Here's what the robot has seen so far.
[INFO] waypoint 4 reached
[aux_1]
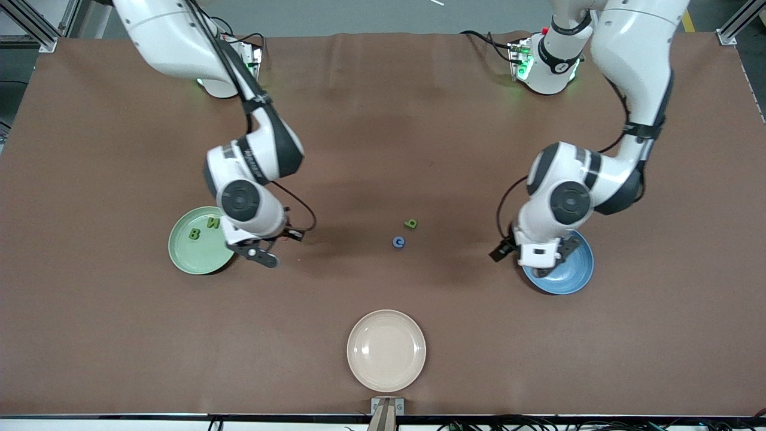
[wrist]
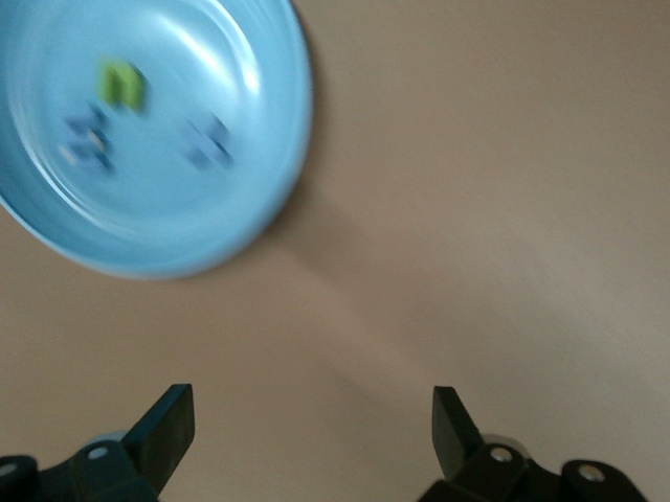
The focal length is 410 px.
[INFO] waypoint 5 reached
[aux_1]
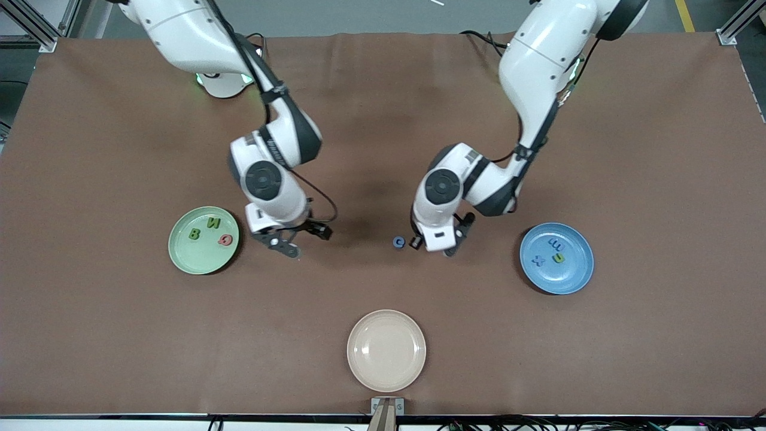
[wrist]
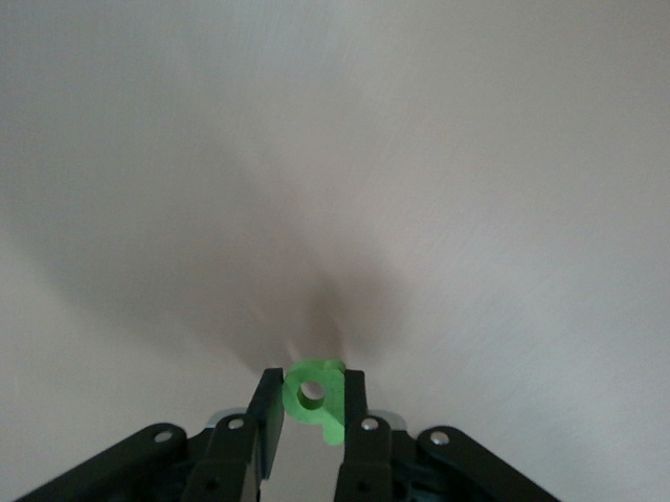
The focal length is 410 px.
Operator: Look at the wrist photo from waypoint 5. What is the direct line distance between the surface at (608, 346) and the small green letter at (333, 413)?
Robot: The distance from the surface at (608, 346) to the small green letter at (333, 413) is 12.0 cm.
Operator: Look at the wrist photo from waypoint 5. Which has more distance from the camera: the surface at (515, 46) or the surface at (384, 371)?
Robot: Between the surface at (384, 371) and the surface at (515, 46), the greater distance from the camera belongs to the surface at (384, 371).
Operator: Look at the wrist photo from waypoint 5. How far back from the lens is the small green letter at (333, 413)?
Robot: From where the picture was taken, the small green letter at (333, 413) is about 15.2 cm away.
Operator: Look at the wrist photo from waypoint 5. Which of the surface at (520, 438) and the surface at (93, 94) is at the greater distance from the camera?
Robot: Between the surface at (520, 438) and the surface at (93, 94), the greater distance from the camera belongs to the surface at (520, 438).
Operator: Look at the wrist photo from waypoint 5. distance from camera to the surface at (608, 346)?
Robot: The camera is separated from the surface at (608, 346) by 17.0 cm.
